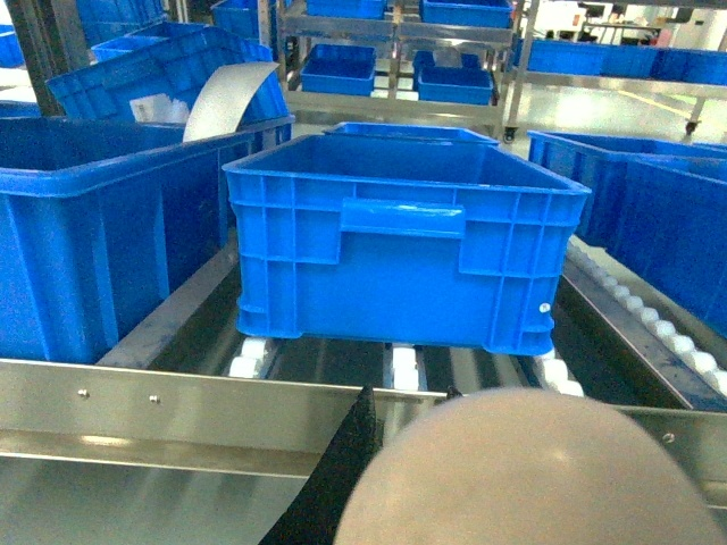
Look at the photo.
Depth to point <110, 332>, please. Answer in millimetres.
approx. 390 mm

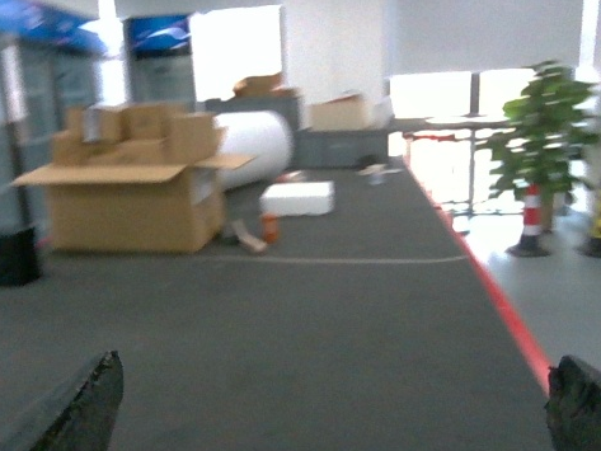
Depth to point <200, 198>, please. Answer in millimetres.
approx. 1491 mm

